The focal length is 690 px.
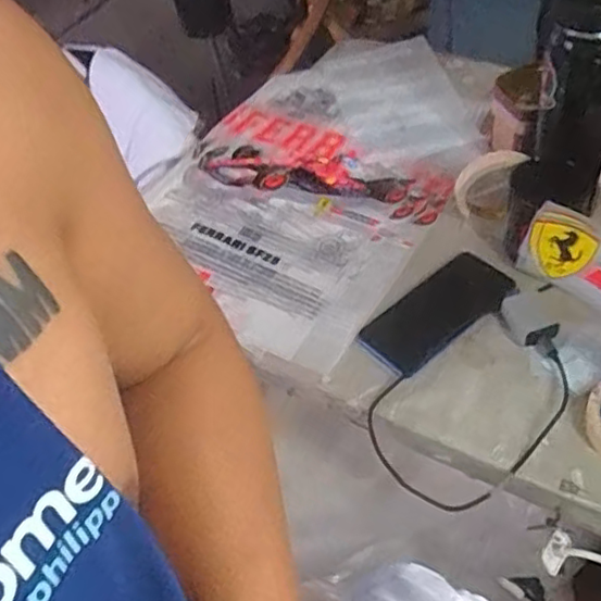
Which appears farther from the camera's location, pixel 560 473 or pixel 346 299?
pixel 346 299

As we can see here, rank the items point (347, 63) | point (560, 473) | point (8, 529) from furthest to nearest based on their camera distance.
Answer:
1. point (347, 63)
2. point (560, 473)
3. point (8, 529)

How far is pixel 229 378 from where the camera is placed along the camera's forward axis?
0.395m

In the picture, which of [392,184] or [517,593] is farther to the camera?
[392,184]

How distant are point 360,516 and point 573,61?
693 millimetres

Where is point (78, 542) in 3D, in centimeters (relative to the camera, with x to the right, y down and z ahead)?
(-7.0, 7.6, 22.9)

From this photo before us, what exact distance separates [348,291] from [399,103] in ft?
1.214

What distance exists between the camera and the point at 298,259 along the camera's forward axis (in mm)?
830

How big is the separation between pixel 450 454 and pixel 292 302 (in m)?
0.247

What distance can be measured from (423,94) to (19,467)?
93.8 centimetres

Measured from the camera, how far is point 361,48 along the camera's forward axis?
1183mm

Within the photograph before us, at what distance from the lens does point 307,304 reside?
78.4 cm

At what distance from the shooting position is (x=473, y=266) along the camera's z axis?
0.792m

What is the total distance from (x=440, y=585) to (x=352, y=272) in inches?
15.82

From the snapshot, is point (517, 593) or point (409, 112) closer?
point (517, 593)

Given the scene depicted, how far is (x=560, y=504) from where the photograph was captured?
1.991 ft

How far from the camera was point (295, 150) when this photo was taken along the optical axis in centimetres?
96.3

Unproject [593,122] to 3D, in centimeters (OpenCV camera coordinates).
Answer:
(31.2, -18.9, 70.5)

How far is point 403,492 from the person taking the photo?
3.322ft

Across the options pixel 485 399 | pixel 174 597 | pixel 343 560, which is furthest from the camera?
pixel 343 560

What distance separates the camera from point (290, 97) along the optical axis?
1.062 m

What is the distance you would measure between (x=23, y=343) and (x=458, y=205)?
0.690 m

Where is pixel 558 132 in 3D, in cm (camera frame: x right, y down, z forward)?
(28.7, -18.8, 74.3)
